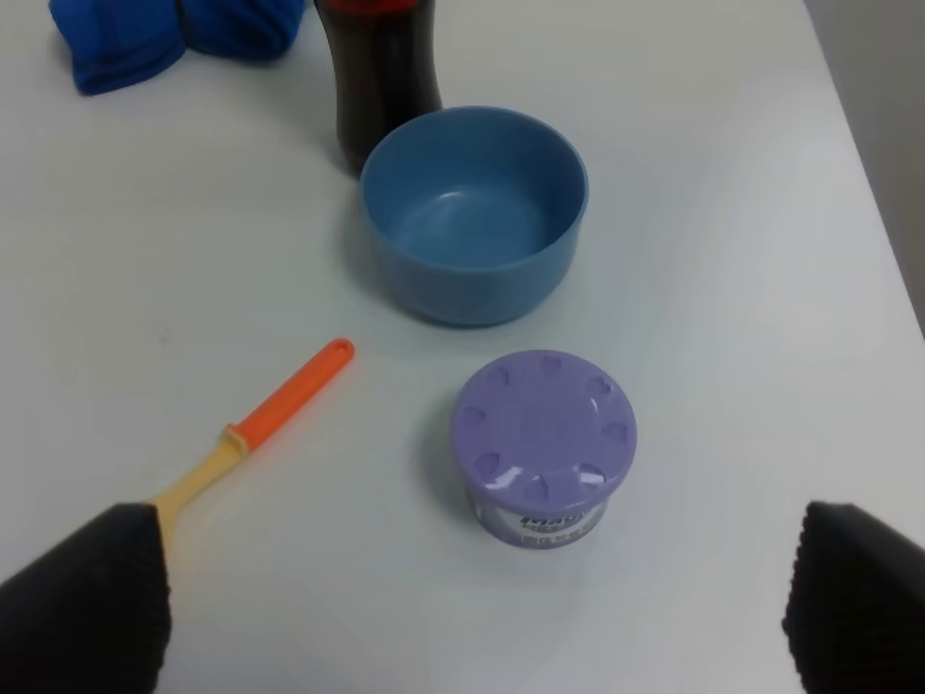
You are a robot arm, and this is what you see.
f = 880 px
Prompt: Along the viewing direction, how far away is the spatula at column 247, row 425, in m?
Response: 0.410

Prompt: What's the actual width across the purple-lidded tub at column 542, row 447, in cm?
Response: 7.5

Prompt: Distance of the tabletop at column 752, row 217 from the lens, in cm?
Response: 50.5

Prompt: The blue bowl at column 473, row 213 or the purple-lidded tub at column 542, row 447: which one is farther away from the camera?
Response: blue bowl

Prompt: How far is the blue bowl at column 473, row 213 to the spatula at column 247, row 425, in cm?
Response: 17.5

